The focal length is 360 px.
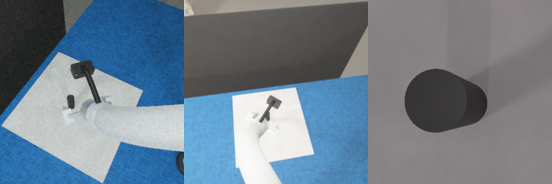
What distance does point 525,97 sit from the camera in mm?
202

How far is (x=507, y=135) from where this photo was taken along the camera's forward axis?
0.203m

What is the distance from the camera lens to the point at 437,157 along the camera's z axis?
21.0 cm

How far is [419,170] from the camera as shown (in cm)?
21.2

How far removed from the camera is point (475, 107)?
6.37 inches

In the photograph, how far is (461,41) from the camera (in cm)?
21.1

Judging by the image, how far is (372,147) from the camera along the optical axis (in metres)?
0.218

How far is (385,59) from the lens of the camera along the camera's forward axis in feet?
0.719

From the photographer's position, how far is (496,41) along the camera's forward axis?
8.16 inches
